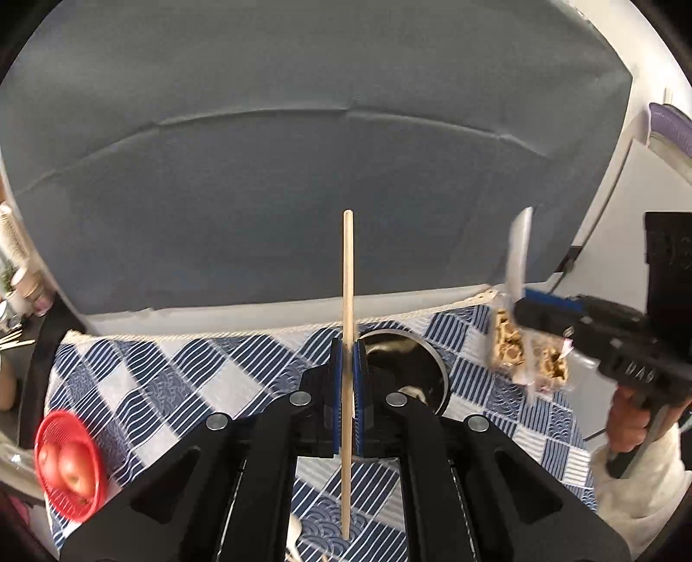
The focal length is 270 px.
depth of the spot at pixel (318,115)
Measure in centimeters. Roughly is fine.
24
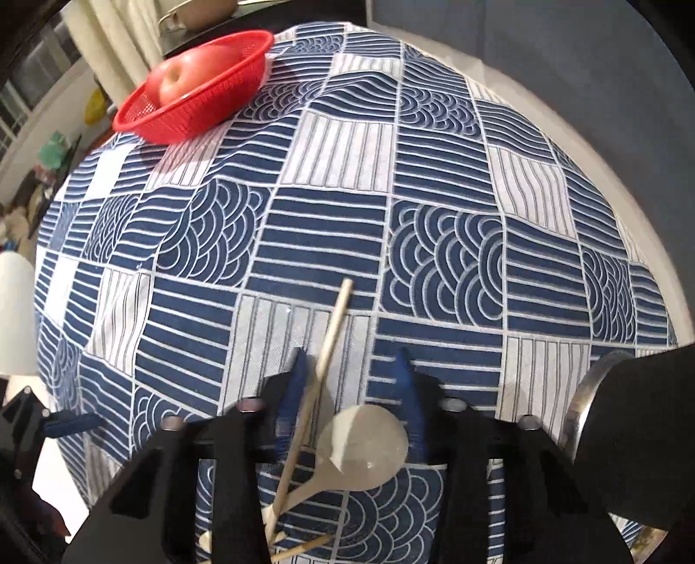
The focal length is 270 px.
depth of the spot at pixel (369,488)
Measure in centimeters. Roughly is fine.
10
